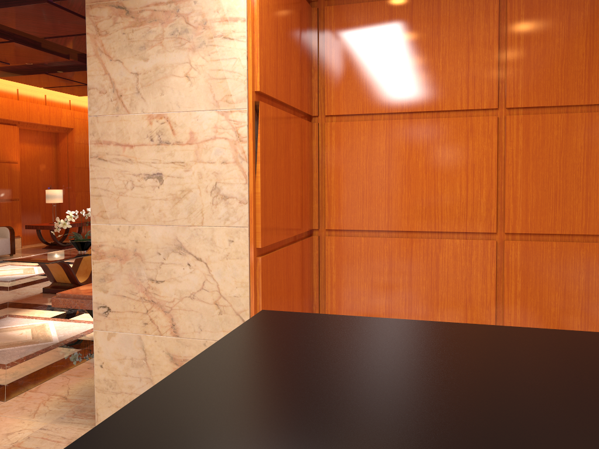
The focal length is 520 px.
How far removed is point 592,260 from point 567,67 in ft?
3.94

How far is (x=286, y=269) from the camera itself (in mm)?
3081

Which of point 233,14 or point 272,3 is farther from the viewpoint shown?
point 272,3

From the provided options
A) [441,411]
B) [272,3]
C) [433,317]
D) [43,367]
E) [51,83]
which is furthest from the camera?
[51,83]

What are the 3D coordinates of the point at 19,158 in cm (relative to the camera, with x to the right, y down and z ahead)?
(-606, -98, 1121)

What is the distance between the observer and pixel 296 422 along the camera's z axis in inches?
24.1

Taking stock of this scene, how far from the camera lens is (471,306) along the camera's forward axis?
3414 mm

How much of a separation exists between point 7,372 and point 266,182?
8.97ft

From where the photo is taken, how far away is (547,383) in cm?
72

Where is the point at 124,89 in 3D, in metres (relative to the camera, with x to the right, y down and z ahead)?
(-0.94, -0.61, 2.78)

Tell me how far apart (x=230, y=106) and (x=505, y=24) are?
6.26ft

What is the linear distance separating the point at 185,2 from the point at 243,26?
1.17ft

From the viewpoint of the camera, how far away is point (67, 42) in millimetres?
6878

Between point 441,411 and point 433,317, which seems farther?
point 433,317

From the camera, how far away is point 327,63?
11.8 feet

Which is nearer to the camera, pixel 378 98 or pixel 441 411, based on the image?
pixel 441 411

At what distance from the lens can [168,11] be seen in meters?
2.69

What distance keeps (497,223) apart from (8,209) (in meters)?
10.5

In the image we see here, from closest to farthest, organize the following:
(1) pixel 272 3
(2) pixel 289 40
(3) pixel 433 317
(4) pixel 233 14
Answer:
(4) pixel 233 14 < (1) pixel 272 3 < (2) pixel 289 40 < (3) pixel 433 317

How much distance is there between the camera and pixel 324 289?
3.71m

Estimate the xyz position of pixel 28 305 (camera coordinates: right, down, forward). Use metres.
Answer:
(-3.16, 1.19, 6.04)

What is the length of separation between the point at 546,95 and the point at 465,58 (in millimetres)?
543

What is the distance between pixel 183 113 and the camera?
2.70 meters
